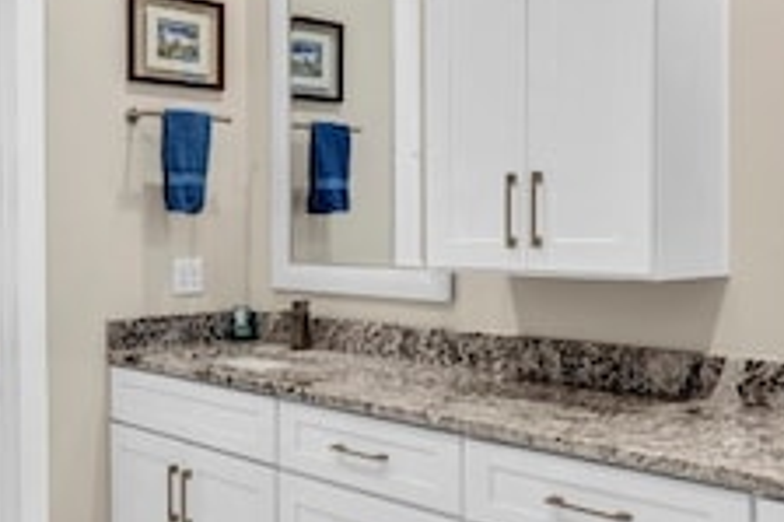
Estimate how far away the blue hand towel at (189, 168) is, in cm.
318.8
